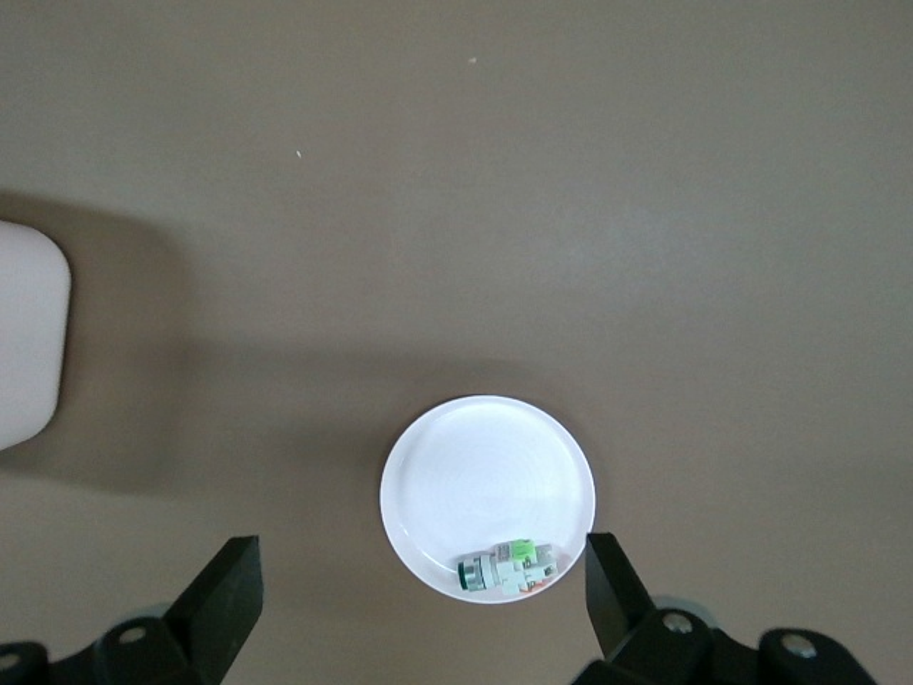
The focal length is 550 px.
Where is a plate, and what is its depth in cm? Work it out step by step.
Location: (487, 471)
Edges: (380, 499), (594, 499)
Size in the image = 594 - 380 = 214 px
True size ≈ 18.7 cm
Distance = focal length · true size / size in the image = 550 · 18.7 / 214 = 48.1 cm
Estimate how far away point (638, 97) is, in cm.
45.4
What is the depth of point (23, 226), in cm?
49.8
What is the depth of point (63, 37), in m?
0.481
